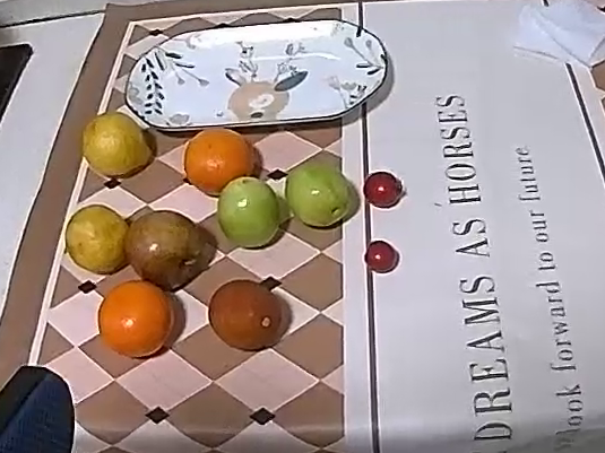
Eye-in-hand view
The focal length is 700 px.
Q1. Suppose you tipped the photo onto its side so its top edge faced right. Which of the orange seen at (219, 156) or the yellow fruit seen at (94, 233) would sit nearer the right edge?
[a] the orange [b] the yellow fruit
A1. [a] the orange

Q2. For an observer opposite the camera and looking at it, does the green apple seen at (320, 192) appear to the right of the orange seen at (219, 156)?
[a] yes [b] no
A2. [b] no

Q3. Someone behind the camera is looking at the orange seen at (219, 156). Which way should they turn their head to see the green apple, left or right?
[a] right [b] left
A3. [a] right

